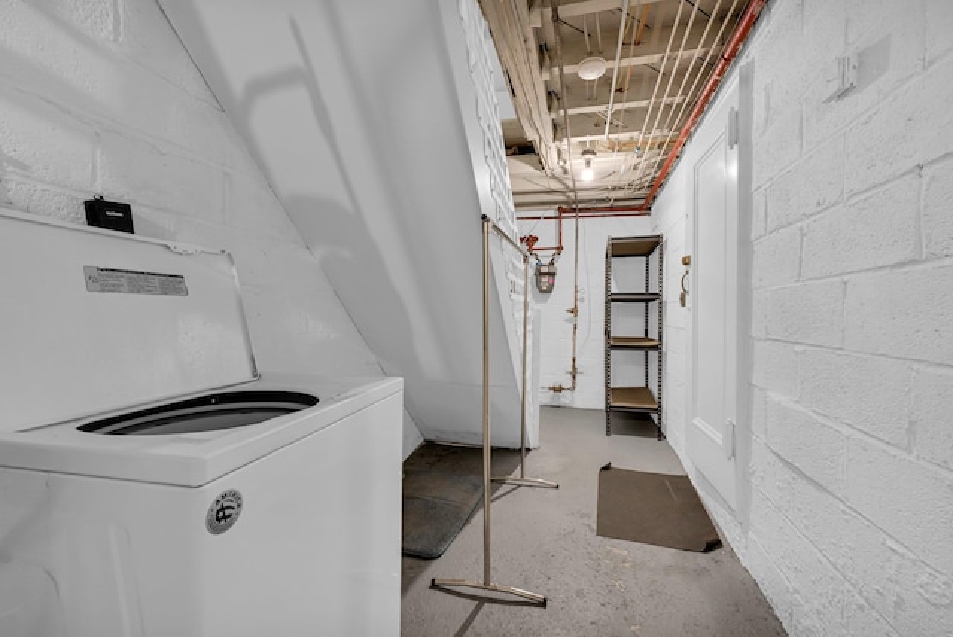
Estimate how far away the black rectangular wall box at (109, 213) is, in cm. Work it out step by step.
Edges: (84, 210), (132, 219)
True span ≈ 10.6 cm
Apparent span = √((132 - 84)² + (219 - 210)²) = 49 px
Focal length ≈ 420 px
Depth = focal length · true span / apparent span = 420 · 10.6 / 49 = 90.9 cm
